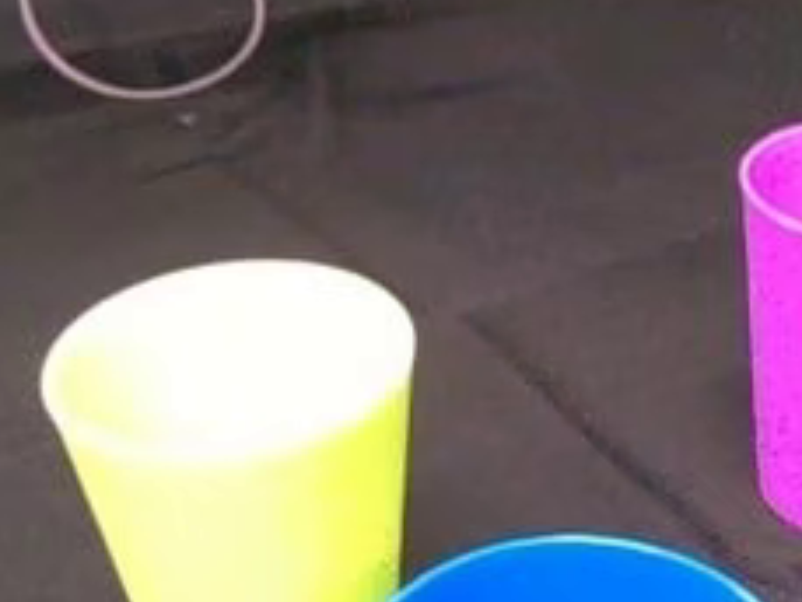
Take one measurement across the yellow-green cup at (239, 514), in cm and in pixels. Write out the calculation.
Actual size ≈ 5.3 cm
Endpoints: (117, 567), (403, 445)
Apparent size = √((403 - 117)² + (567 - 445)²) = 311 px
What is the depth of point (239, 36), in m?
0.609
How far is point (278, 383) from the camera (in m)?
0.265
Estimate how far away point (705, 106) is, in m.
0.526
